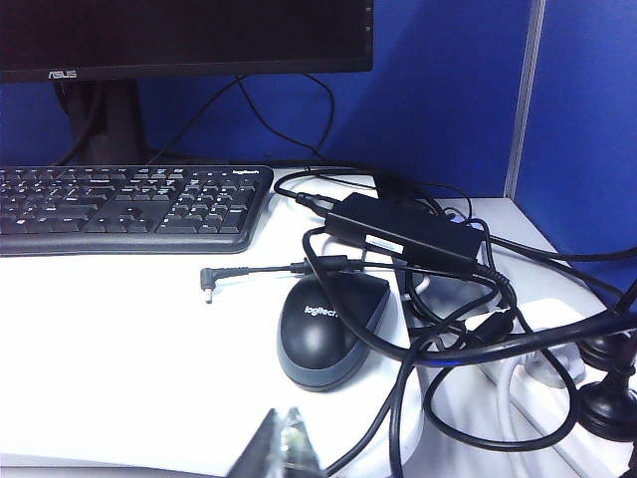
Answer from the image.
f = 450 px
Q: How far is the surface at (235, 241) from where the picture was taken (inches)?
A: I'd say 15.6in.
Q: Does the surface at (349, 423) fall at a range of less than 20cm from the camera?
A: Nope.
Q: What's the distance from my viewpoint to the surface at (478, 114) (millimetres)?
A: I'd say 603mm.
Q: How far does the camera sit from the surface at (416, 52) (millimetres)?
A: 569mm from the camera.
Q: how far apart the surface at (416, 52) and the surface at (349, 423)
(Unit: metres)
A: My estimate is 0.479m.
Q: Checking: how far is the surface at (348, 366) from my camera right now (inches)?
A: That's 9.9in.
